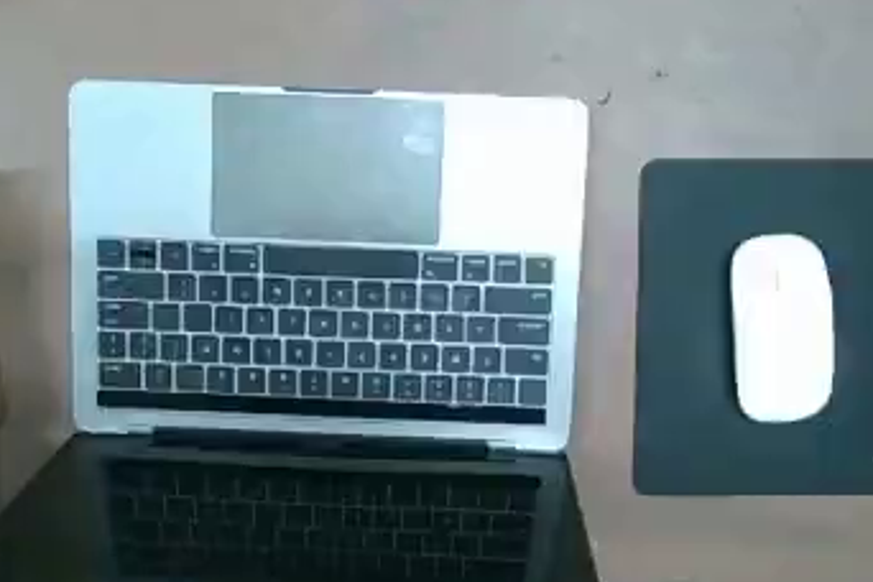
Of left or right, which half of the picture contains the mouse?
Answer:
Right.
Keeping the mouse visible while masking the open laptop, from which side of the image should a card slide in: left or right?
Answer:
Left.
